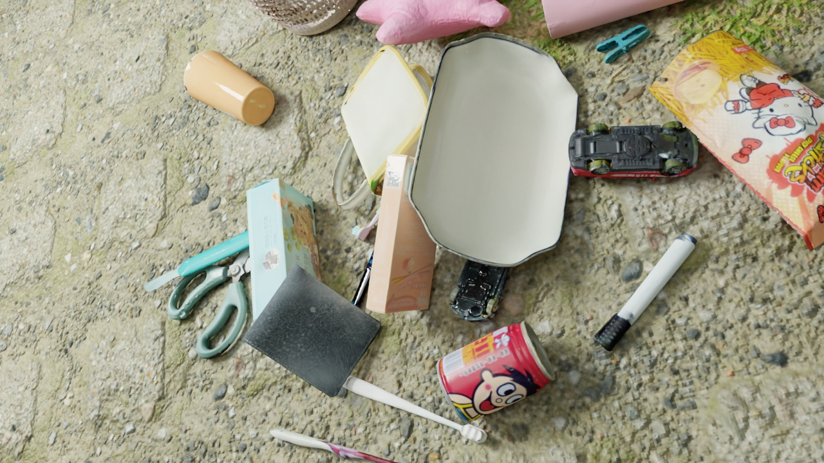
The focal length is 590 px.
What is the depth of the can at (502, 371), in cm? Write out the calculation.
Edges: (445, 395), (542, 346)
Physical size: about 10.3 cm
Apparent size = sqrt((542 - 445)^2 + (395 - 346)^2) = 109 px
Depth = focal length * physical size / apparent size = 590 * 10.3 / 109 = 55.8 cm
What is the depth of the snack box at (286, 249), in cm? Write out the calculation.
Edges: (252, 187), (258, 317)
Physical size: about 15.5 cm
Apparent size = sqrt((258 - 252)^2 + (317 - 187)^2) = 130 px
Depth = focal length * physical size / apparent size = 590 * 15.5 / 130 = 70.3 cm
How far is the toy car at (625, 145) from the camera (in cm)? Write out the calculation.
Edges: (568, 152), (698, 148)
Physical size: about 12.8 cm
Apparent size = sqrt((698 - 568)^2 + (152 - 148)^2) = 130 px
Depth = focal length * physical size / apparent size = 590 * 12.8 / 130 = 58.1 cm
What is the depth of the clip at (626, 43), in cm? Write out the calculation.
Edges: (604, 61), (649, 30)
Physical size: about 5.9 cm
Apparent size = sqrt((649 - 604)^2 + (61 - 30)^2) = 55 px
Depth = focal length * physical size / apparent size = 590 * 5.9 / 55 = 63.3 cm
